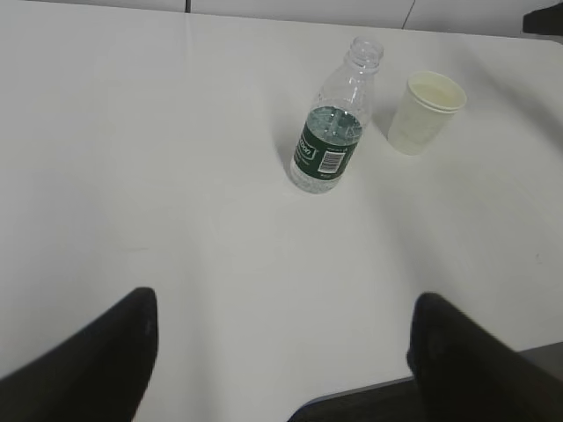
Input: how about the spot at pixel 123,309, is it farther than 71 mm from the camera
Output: yes
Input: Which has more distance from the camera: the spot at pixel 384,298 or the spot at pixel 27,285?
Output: the spot at pixel 384,298
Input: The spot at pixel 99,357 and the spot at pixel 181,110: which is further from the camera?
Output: the spot at pixel 181,110
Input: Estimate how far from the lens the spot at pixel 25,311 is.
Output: around 336 mm
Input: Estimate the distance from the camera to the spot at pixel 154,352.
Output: around 116 mm
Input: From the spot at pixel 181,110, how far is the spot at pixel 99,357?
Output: around 478 mm
